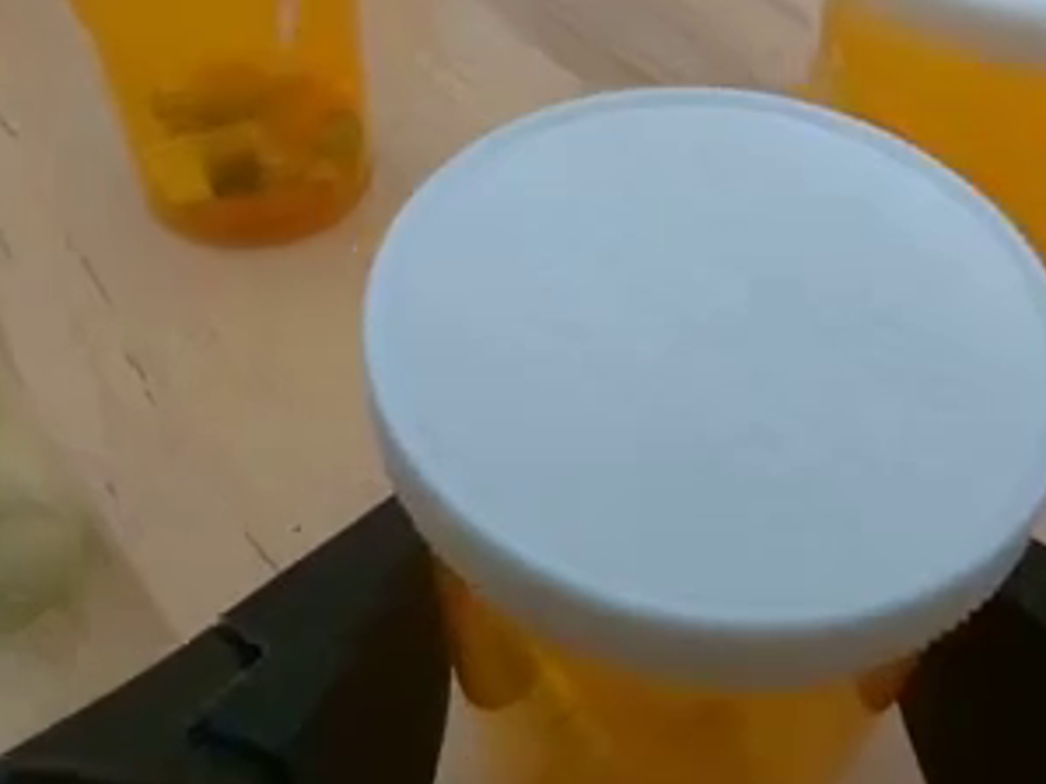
Let me know the depth of the white cap located at (x=725, y=355). [centimetres]
6.8 centimeters.
How far should the jaws open to grab the white cap located at (x=725, y=355)? [centimetres]
4.2 centimeters.
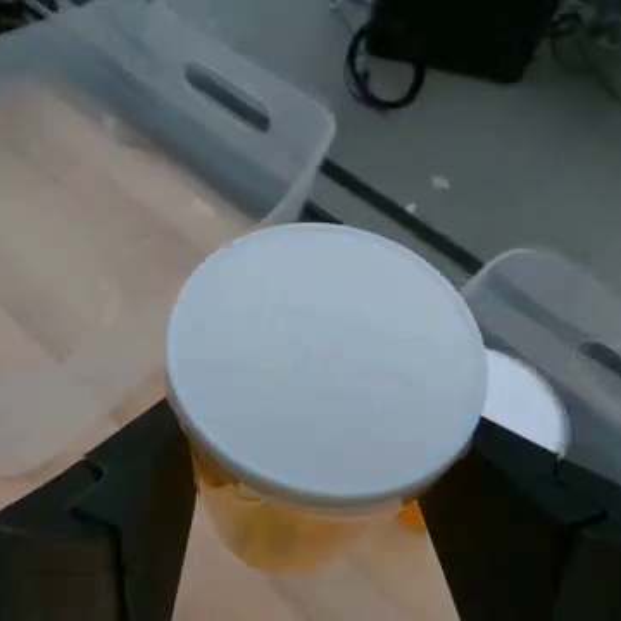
Let me know the depth of the white cap located at (x=326, y=359). [centimetres]
7.8 centimeters.
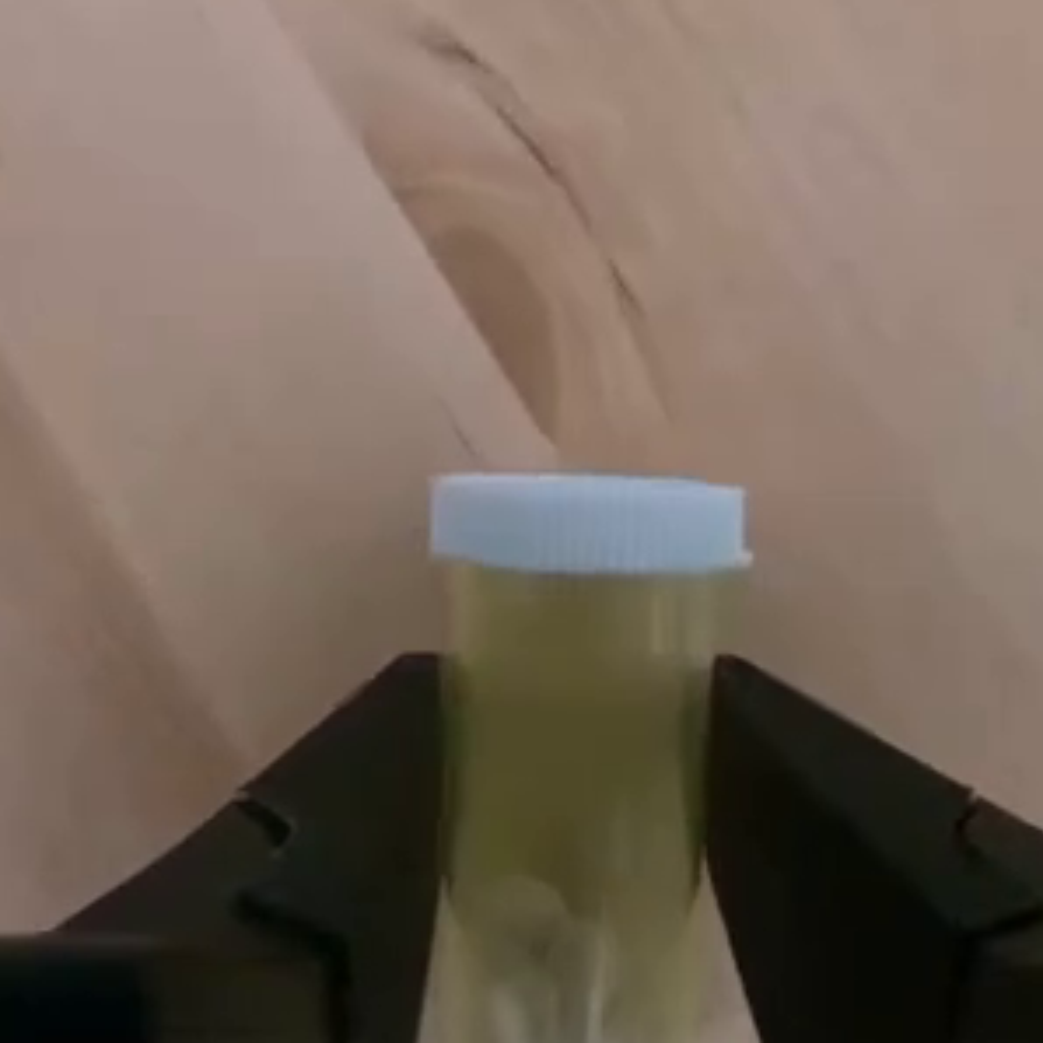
Let me know the depth of the white cap located at (x=572, y=526). [centimetres]
8.9 centimeters.
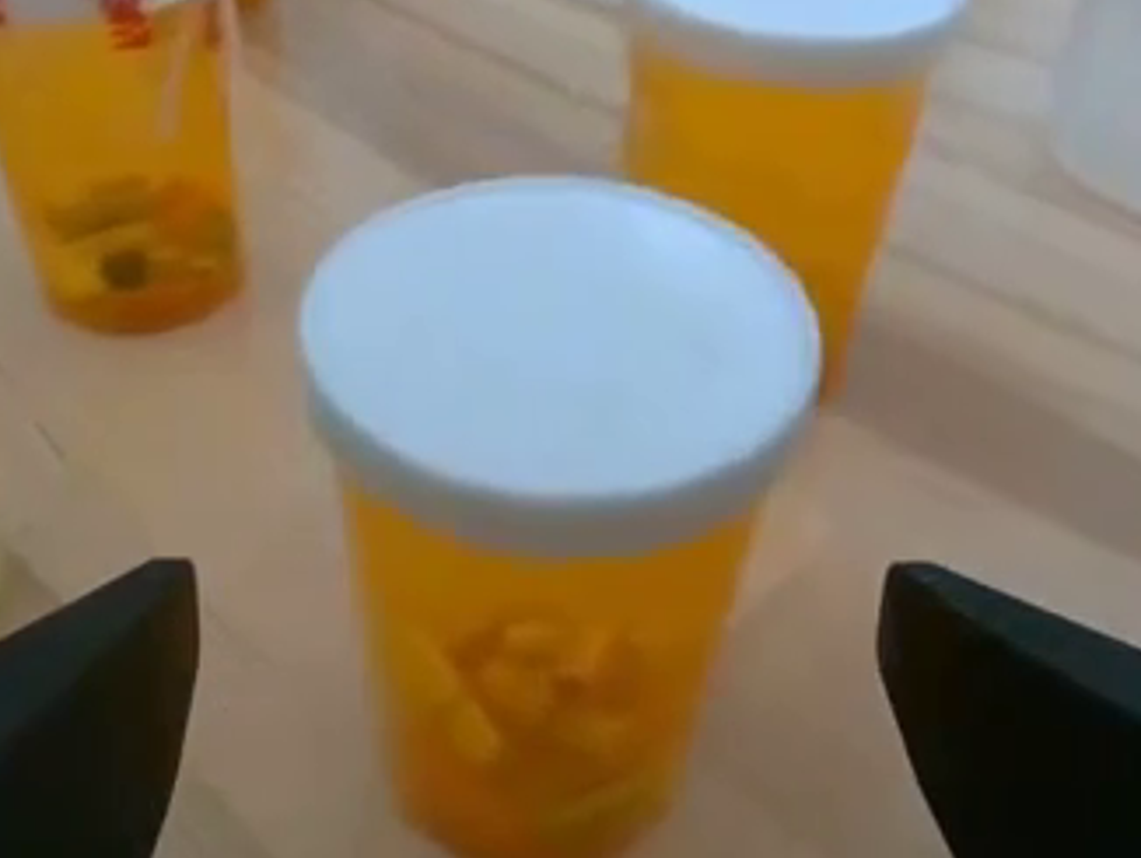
Let me know the depth of the white cap located at (x=561, y=334). [centimetres]
9.6 centimeters.
